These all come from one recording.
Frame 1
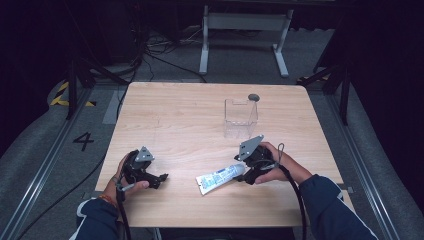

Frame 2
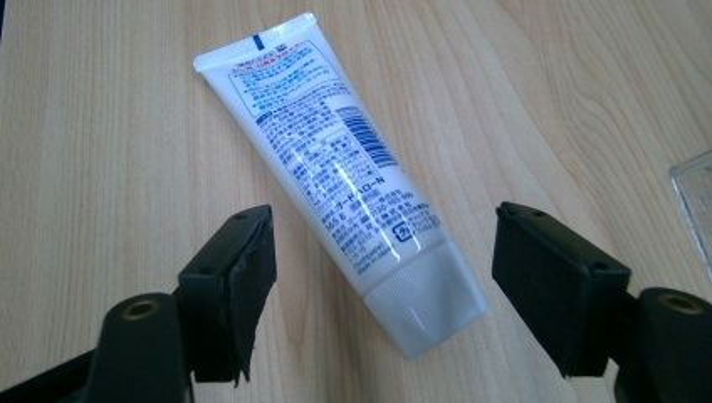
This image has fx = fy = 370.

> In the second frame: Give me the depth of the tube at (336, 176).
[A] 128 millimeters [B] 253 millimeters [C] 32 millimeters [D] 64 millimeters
A
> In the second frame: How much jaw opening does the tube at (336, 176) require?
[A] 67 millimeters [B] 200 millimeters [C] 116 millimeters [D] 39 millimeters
D
